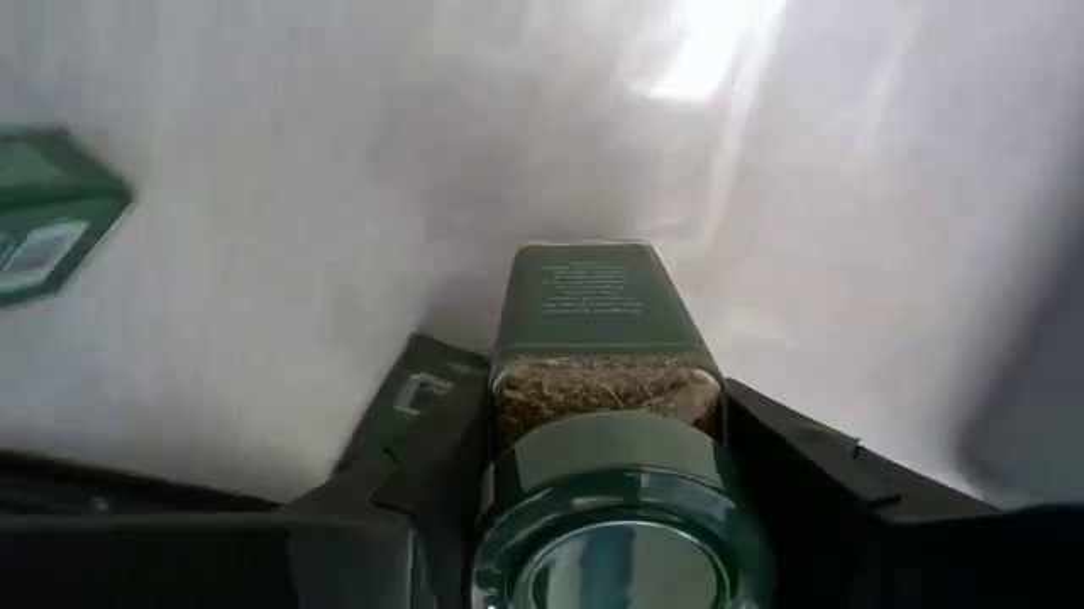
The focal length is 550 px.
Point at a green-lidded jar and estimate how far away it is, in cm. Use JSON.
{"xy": [619, 525], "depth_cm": 7.1}
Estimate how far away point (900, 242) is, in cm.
18.9
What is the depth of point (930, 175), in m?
0.181
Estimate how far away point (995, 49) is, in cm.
16.8
